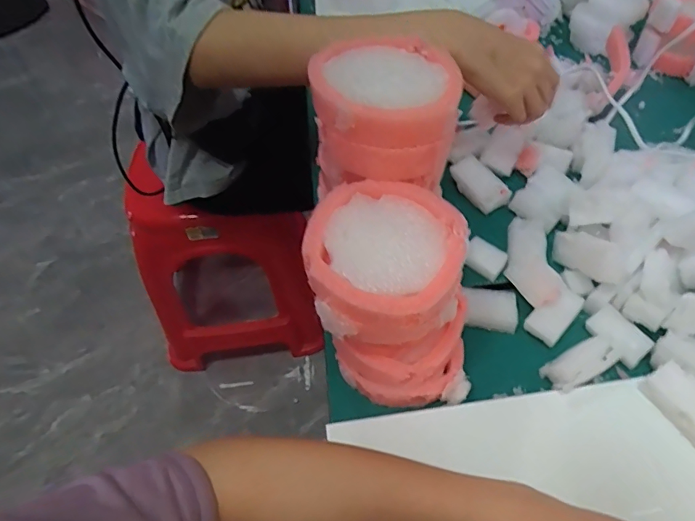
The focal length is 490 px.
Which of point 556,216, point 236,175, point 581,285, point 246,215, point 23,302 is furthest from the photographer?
point 23,302

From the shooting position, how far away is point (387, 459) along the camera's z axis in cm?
31.1

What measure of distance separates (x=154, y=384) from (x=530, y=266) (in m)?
1.032

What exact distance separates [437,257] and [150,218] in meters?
0.741

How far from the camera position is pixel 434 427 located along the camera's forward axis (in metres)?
0.358

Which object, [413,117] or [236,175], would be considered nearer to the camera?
[413,117]

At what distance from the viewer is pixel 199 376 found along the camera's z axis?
1212 millimetres

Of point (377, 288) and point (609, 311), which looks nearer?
point (377, 288)

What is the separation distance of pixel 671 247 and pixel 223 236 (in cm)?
71.0

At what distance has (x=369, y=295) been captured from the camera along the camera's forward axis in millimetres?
284

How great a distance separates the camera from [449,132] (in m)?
0.325

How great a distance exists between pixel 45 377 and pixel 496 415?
1.187m

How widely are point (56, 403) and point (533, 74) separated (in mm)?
1226

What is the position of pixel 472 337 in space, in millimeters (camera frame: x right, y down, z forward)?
(105, 65, 401)

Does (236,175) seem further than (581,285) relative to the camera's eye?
Yes

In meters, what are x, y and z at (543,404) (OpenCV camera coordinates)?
(0.151, 0.111, 0.363)

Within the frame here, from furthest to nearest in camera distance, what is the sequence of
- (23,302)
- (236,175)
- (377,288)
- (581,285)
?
(23,302) > (236,175) > (581,285) > (377,288)

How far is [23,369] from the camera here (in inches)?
47.63

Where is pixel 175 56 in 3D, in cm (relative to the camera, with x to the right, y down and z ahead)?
(-15.4, -18.3, 45.3)

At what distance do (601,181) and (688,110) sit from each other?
0.269 m

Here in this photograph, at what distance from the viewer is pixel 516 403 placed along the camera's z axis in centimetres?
36.5

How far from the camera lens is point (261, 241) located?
0.926 meters

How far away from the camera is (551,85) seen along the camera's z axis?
43.6 centimetres
